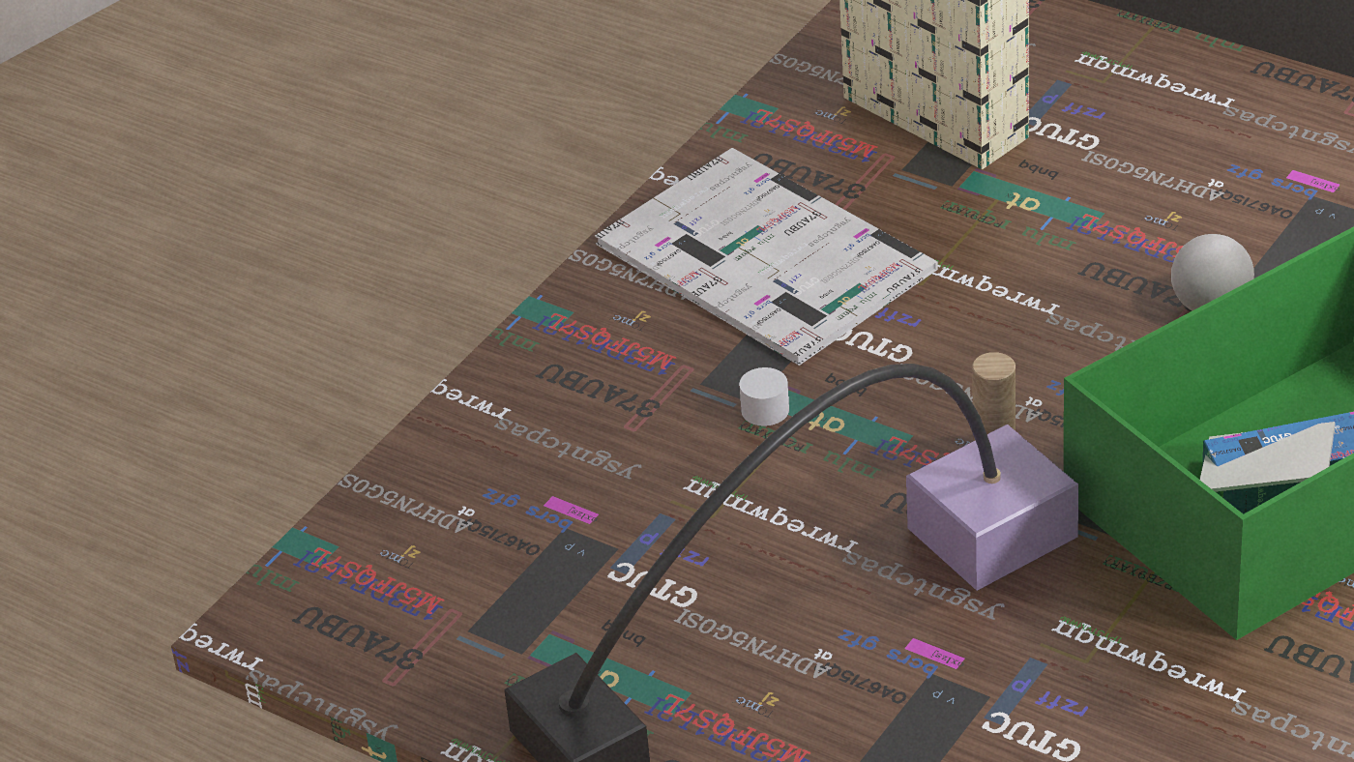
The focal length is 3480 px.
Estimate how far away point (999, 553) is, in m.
2.600
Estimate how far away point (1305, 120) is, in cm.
303.1
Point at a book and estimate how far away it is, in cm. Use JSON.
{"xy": [766, 254], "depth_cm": 292.2}
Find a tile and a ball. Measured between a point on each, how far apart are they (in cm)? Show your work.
Tile: pixel (1275, 461), depth ≈ 261.8 cm
Ball: pixel (1209, 269), depth ≈ 279.2 cm
Gap across the image ≈ 15.2 cm
Depth gap = 279.2 - 261.8 = 17.4 cm
Distance = sqrt(gap across the image^2 + depth gap^2) = sqrt(15.2^2 + 17.4^2) = 23.1 cm
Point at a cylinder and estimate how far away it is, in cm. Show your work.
Position in the image: (994, 390)
Opposite edges: (993, 352), (993, 430)
Size in the image = 430 - 352 = 78 px
Actual size ≈ 6.2 cm
Depth = focal length * actual size / size in the image = 3480 * 6.2 / 78 = 276.6 cm
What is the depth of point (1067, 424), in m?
2.631
